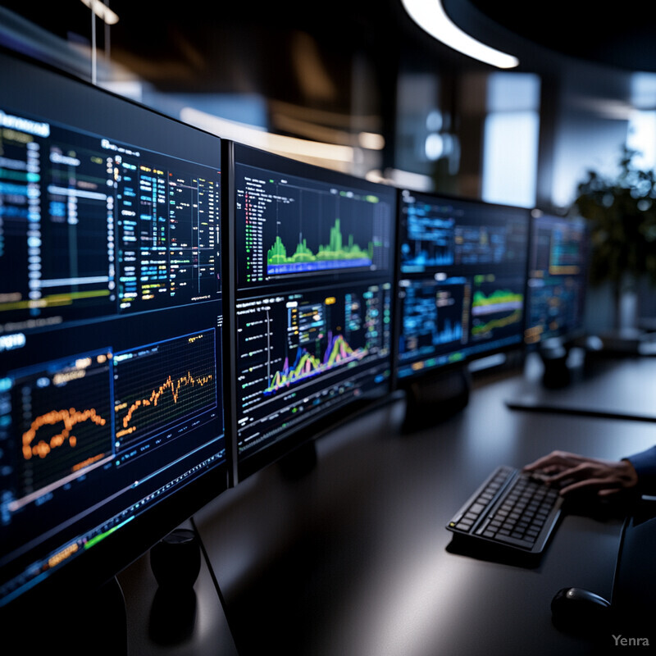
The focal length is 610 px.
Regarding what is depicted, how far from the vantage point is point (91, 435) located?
59cm

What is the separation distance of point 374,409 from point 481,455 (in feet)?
1.44

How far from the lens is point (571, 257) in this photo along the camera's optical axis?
2.43 metres

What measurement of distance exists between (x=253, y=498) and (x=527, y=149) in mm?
2615

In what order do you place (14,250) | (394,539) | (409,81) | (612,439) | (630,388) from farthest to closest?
(409,81)
(630,388)
(612,439)
(394,539)
(14,250)

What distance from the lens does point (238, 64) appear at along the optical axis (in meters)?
2.03

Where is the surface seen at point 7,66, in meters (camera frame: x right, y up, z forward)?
(-0.25, 0.21, 0.48)

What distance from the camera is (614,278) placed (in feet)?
8.89

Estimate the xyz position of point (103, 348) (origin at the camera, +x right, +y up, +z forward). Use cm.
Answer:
(-22, -2, 60)

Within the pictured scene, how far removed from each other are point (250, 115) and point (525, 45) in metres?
1.00

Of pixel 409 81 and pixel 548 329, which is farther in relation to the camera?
pixel 409 81

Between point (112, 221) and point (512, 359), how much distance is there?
2066 mm

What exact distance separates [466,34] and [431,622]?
1.49m

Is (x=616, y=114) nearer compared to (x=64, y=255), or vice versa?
(x=64, y=255)

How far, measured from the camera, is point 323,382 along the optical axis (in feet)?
3.80

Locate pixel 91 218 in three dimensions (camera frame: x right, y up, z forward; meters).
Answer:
(-0.22, 0.10, 0.57)

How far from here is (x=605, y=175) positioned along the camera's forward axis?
9.15 ft

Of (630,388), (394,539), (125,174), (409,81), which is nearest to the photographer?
(125,174)

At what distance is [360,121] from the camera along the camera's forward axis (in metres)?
2.67

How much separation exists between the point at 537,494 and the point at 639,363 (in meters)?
1.61

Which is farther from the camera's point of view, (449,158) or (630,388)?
(449,158)

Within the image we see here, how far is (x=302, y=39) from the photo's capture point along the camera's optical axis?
7.37 ft

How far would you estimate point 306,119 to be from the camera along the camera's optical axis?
236cm
